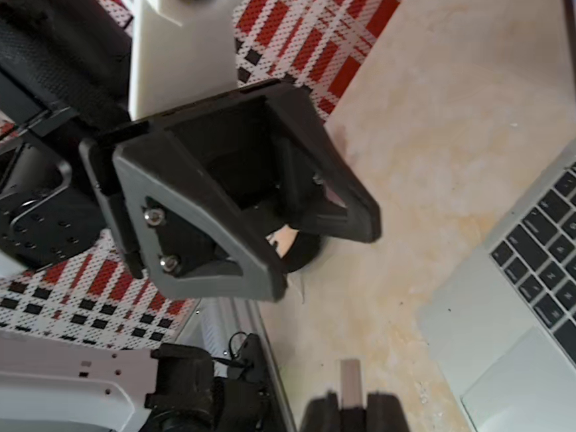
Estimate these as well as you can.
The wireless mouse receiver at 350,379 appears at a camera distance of 10.0 cm.
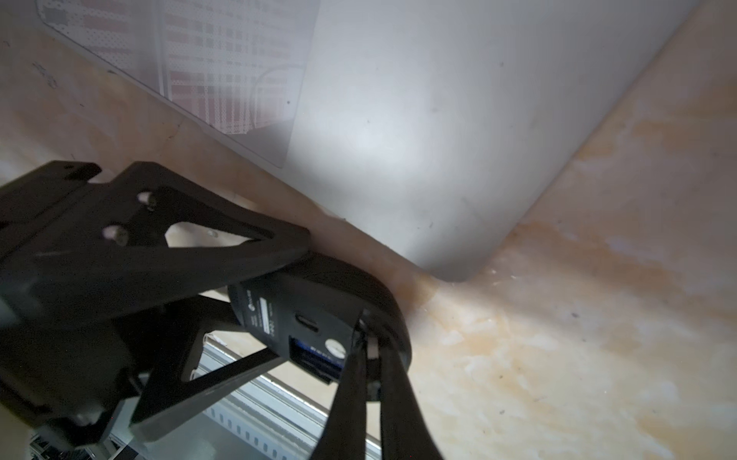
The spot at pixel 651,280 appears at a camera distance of 8.7 cm.
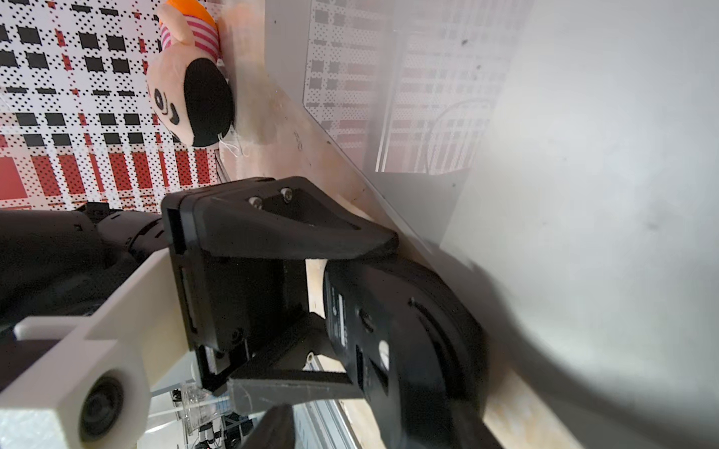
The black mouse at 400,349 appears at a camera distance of 10.4 cm.
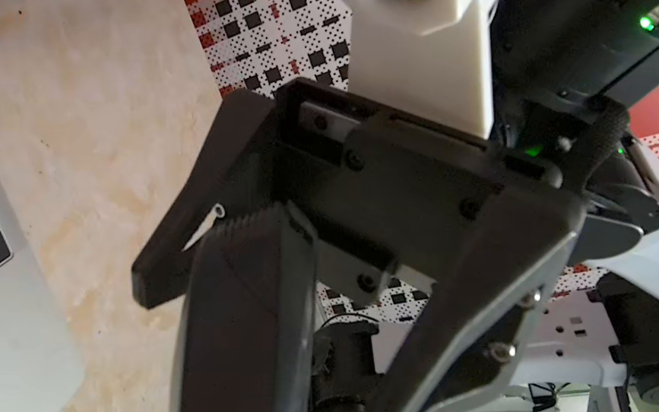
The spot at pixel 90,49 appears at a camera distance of 40.9 cm.
